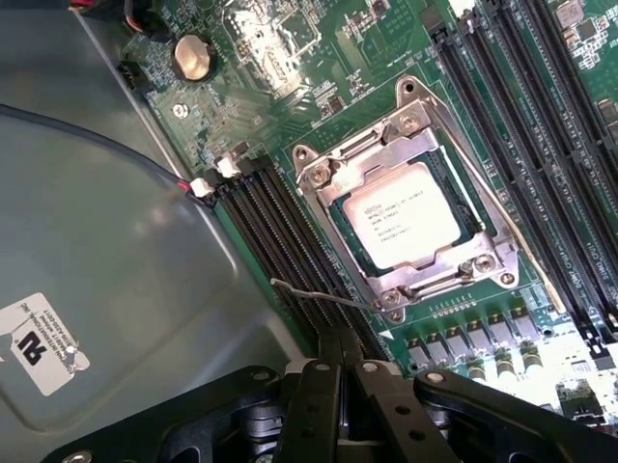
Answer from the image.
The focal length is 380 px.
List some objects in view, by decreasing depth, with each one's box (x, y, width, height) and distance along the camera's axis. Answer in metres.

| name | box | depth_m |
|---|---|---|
| silver CPU processor | [293, 76, 226, 237] | 0.169 |
| green motherboard | [124, 0, 494, 422] | 0.141 |

